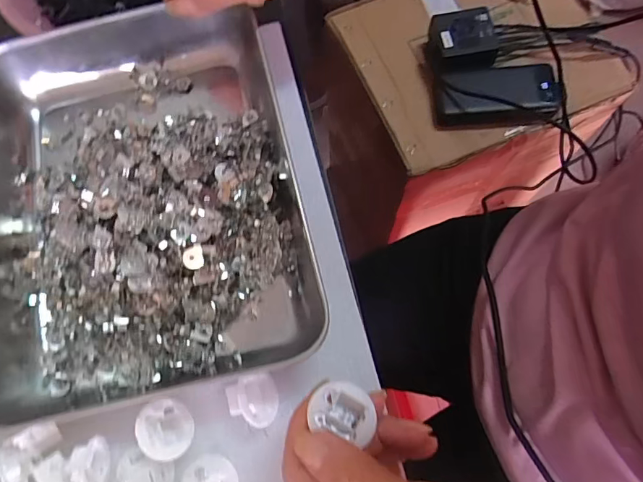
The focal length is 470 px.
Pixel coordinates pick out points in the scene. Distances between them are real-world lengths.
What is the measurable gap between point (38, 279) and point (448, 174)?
530mm

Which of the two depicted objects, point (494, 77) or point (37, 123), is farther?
point (494, 77)

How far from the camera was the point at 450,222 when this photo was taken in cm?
55.1

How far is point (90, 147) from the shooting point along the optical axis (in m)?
0.322

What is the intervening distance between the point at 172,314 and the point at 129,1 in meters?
0.254

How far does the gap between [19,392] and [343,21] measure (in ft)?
2.137

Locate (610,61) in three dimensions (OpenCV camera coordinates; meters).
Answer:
(0.401, -0.250, 0.662)

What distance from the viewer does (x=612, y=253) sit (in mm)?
310

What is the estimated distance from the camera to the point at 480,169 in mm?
692

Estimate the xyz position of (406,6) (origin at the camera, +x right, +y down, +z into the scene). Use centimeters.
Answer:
(12.7, -35.1, 70.7)

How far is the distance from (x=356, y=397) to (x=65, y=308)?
0.621ft

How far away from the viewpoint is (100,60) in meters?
0.338

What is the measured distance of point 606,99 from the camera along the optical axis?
0.656 meters

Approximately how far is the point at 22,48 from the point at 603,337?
1.433 feet

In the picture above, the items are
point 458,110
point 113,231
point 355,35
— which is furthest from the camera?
point 355,35

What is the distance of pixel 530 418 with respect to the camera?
0.347 metres

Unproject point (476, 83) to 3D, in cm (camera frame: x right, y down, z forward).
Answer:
(20.5, -20.9, 62.8)

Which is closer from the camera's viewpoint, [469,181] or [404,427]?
[404,427]

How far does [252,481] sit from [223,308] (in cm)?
10.1

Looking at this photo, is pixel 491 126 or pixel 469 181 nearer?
pixel 491 126

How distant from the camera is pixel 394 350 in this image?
541 millimetres

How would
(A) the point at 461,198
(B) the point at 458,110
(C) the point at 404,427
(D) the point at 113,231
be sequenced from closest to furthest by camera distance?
(C) the point at 404,427, (D) the point at 113,231, (B) the point at 458,110, (A) the point at 461,198

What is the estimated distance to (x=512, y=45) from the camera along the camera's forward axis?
0.667 metres
